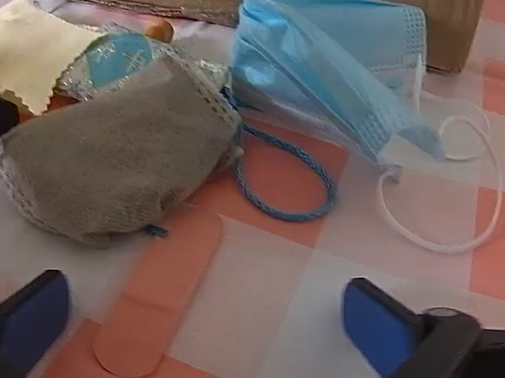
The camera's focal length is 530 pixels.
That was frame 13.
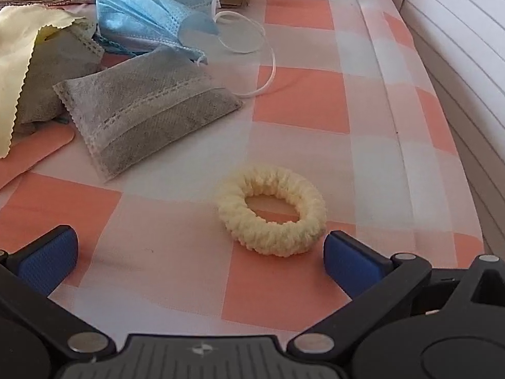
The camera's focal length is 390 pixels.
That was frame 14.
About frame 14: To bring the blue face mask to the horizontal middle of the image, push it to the right.
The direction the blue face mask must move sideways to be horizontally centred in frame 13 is left.
